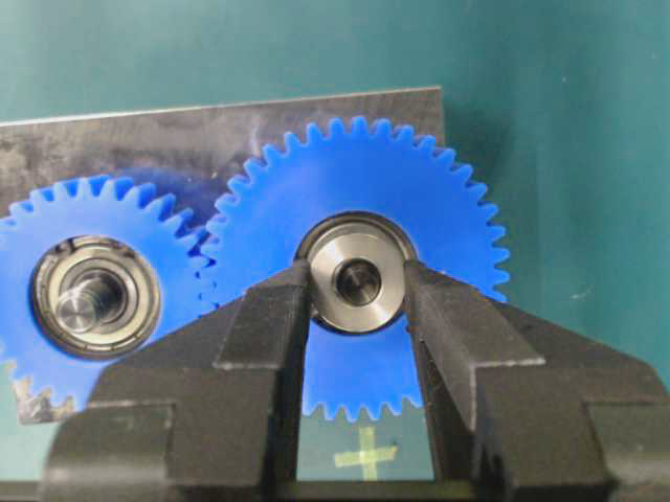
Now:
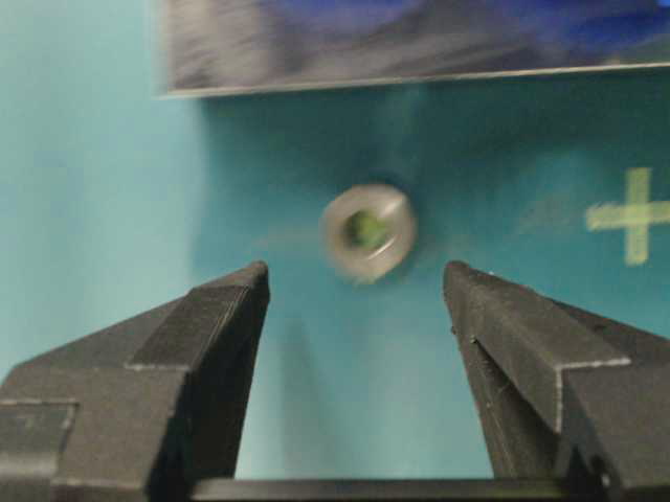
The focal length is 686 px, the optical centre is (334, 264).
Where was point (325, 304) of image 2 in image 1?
out of view
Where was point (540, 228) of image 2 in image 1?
[303, 467]
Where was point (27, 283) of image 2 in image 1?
out of view
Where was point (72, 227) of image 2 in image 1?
out of view
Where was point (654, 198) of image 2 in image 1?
[378, 446]
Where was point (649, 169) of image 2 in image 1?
[374, 427]
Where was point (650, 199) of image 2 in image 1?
[375, 446]
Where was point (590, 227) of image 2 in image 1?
[338, 465]
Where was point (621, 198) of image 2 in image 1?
[357, 445]
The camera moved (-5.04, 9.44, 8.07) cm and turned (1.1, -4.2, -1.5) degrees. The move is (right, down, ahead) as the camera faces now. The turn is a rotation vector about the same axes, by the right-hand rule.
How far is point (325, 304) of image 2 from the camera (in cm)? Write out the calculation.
Same point in image 1: out of view, so can't triangulate
Estimated depth ≈ 19.1 cm
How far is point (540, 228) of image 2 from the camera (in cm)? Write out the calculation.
Same point in image 1: (303, 467)
Lens distortion: small
Without the rotation = (303, 467) rotated by (-1.1, 4.2, 1.5) degrees = (348, 481)
Disparity in y = 481 - 228 = 253 px
Pixels from centre = 481 - 264 = 217 px
Depth = (focal length · move down - pixels from centre · move ahead) / disparity = (686 · 9.44 - 217 · 8.07) / 253 = (6475.84 - 1751.19) / 253 = 4724.65 / 253 = 18.7 cm
